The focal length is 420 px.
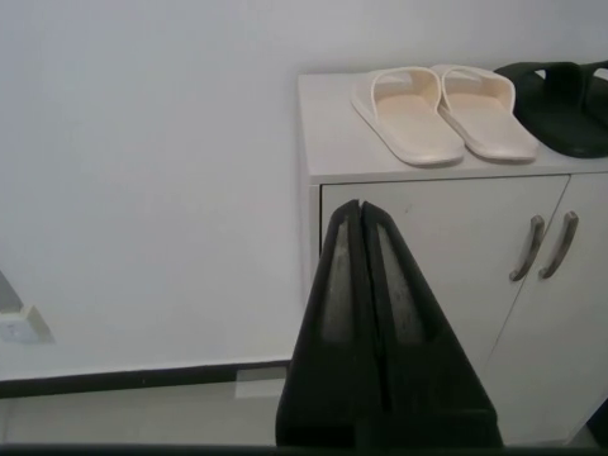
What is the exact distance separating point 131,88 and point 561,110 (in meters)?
0.486

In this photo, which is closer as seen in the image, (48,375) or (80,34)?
(80,34)

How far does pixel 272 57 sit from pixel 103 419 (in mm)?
757

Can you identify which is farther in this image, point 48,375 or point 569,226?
point 48,375

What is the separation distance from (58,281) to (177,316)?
0.648 feet

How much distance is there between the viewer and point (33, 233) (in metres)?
0.631

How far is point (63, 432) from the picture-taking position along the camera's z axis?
0.811 metres

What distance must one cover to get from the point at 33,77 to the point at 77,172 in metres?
0.127

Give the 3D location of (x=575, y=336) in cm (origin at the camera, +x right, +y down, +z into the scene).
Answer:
(33.6, 13.4, 49.0)

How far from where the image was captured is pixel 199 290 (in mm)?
725

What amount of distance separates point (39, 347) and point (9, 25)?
22.22 inches

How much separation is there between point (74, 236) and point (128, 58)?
29.0 cm

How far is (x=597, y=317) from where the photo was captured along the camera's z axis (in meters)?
0.468

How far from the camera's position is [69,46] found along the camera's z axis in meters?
0.489

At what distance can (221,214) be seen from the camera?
0.636 metres

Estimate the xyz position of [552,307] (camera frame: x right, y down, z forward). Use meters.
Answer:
(0.283, 0.090, 0.453)

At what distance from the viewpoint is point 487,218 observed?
365mm

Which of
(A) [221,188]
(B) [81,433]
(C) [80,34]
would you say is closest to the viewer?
(C) [80,34]

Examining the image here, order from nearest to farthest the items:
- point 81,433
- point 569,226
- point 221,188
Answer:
point 569,226, point 221,188, point 81,433

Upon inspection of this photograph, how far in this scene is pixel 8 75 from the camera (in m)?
0.502

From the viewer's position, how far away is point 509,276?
0.415 meters

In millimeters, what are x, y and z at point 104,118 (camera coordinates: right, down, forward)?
(-254, -139, 539)

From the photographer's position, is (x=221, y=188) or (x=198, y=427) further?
(x=198, y=427)
